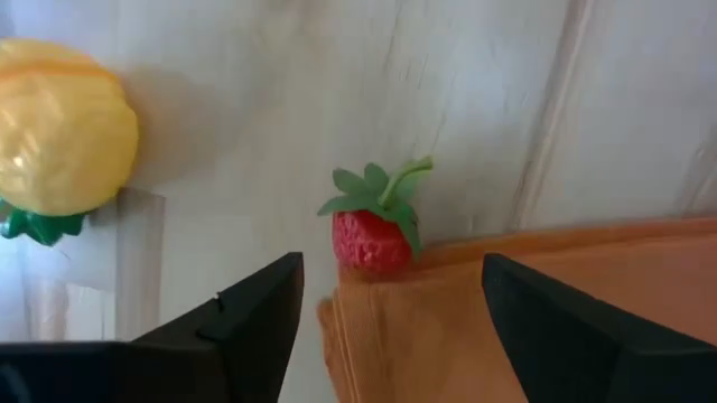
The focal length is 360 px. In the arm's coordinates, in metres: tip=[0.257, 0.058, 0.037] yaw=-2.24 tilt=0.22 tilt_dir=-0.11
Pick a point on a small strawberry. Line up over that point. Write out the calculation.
Small strawberry: at (372, 222)
Where the gripper would land: (396, 256)
Gap right in the picture ≈ -0.008 m
Gap up in the picture ≈ 0.010 m
Picture right, in the arm's axes = (cos(yaw), sin(yaw)) = (cos(-2.24), sin(-2.24)) = (-0.620, -0.784)
Picture up, in the arm's axes = (-sin(yaw), cos(yaw)) = (0.784, -0.620)
Move = gap right × picture right + gap up × picture up = -0.008 × (-0.620, -0.784) + 0.010 × (0.784, -0.620) = (0.013, 0.000) m
New position = tip + move = (0.257, 0.058) + (0.013, 0.000) = (0.270, 0.058) m
Length of the move = √(0.013² + 0.000²) = 0.013 m
Lined up to begin with (within 0.02 m)? 0.013 < 0.02, so yes
